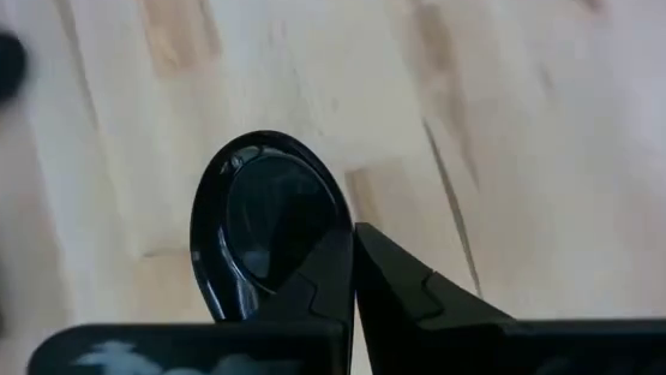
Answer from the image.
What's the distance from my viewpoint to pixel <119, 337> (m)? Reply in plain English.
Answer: That's 0.035 m.
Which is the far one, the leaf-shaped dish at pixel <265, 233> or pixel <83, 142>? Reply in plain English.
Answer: Pixel <83, 142> lies farther out.
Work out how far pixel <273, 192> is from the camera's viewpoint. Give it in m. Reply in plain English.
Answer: I'd estimate 0.135 m.
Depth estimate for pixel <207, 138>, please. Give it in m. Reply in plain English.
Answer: 0.208 m.
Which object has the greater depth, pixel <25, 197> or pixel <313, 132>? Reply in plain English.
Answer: That would be pixel <25, 197>.
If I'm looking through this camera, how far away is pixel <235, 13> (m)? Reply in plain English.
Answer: About 0.206 m from the camera.
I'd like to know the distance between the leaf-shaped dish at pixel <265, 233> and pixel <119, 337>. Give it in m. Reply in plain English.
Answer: Approximately 0.101 m.
